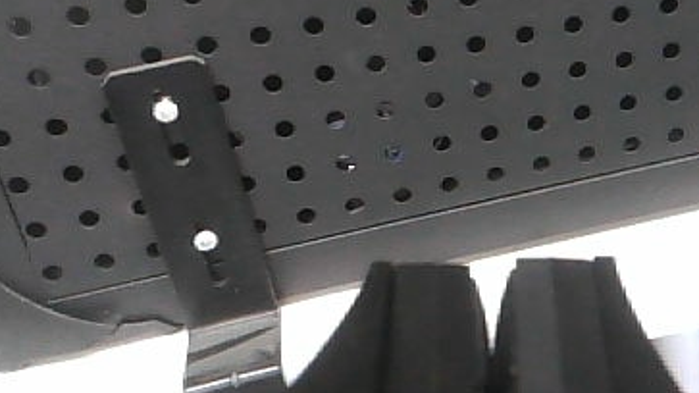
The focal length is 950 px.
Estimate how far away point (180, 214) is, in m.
0.30
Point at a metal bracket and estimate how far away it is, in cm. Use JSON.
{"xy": [168, 114], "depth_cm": 28.5}
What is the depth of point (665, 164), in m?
0.33
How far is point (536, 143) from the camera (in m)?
0.32
